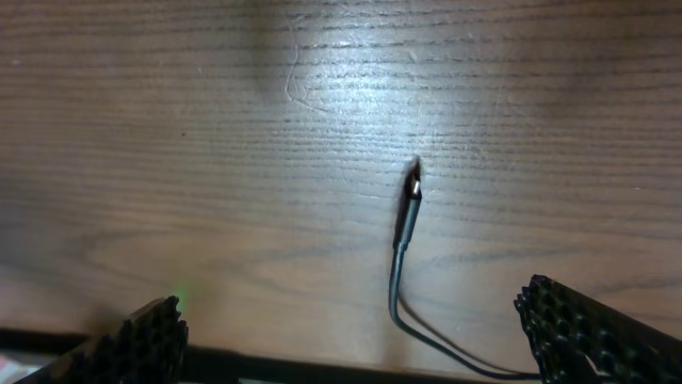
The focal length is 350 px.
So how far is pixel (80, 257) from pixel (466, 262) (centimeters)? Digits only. 23.9
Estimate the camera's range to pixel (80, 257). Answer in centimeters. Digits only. 22.5
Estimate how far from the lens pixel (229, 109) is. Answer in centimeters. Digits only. 12.6
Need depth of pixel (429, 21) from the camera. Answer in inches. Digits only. 3.8
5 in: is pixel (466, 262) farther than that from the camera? yes
